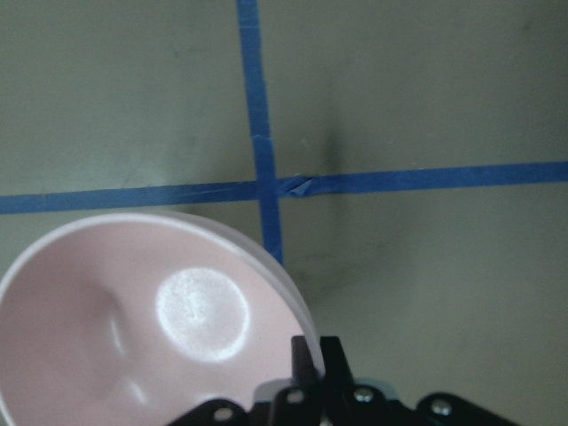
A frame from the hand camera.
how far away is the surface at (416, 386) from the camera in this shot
Approx. 22.2 cm.

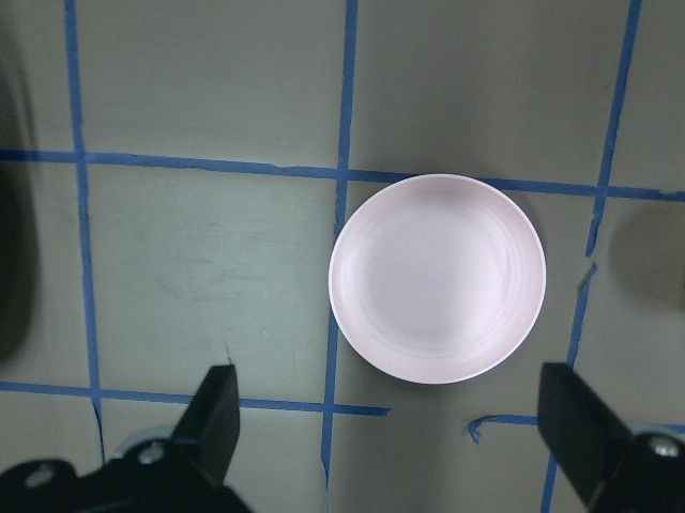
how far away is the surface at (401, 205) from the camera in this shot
Approx. 44.4 cm.

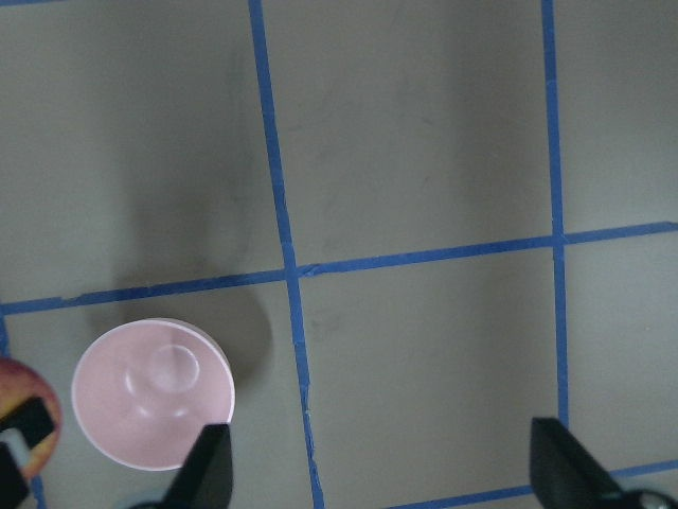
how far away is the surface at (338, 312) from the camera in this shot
Approx. 42.4 cm.

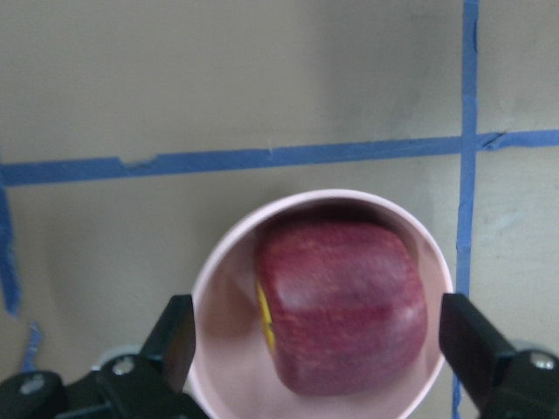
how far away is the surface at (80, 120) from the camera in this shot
Approx. 18.2 cm.

